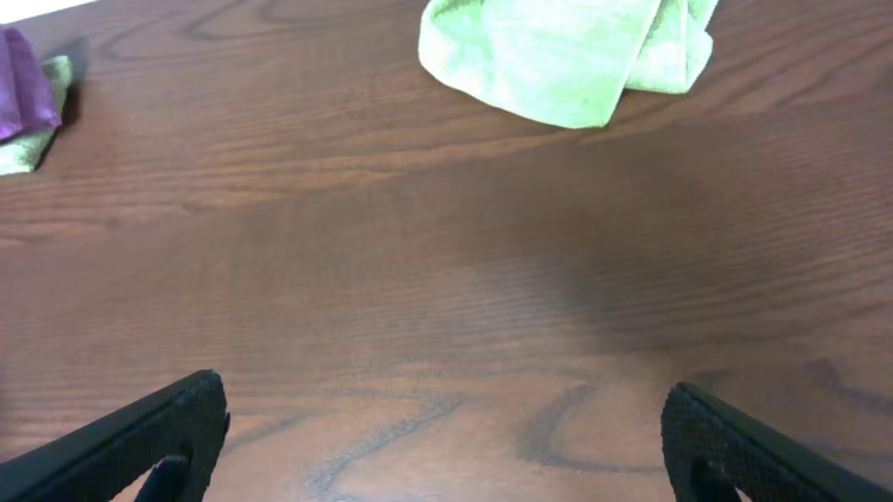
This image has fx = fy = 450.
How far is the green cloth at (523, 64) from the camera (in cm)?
35.6
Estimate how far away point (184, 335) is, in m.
0.349
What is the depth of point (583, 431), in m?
0.270
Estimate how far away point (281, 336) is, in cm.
33.3
